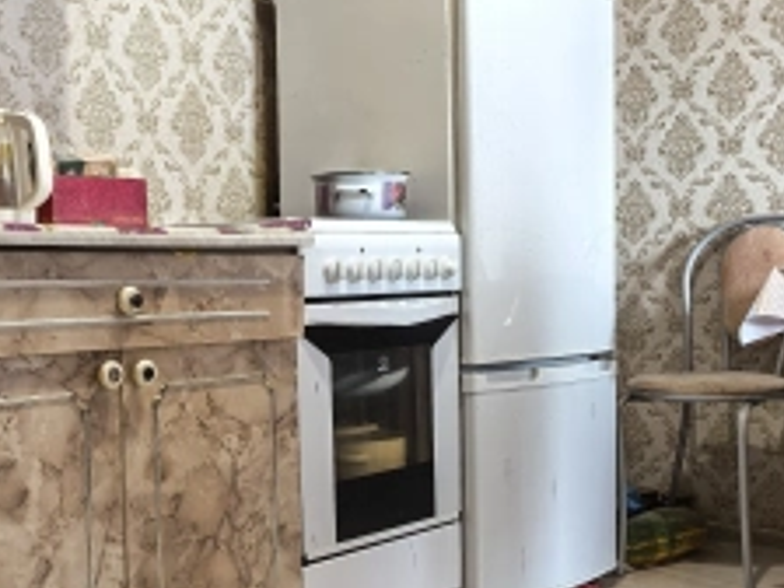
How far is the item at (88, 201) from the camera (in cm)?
196.5
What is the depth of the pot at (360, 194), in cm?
242.6
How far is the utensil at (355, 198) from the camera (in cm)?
242.6
